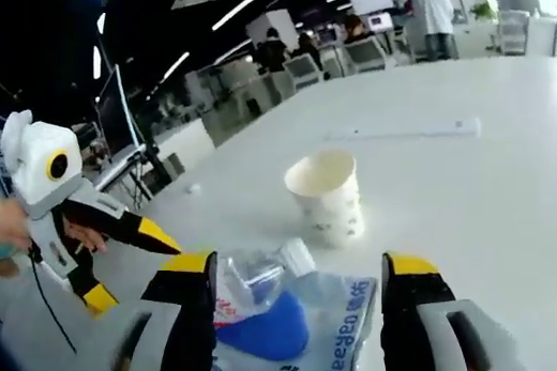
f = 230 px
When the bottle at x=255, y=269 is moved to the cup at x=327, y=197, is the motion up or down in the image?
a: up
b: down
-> a
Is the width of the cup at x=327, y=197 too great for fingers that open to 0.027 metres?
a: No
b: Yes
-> b
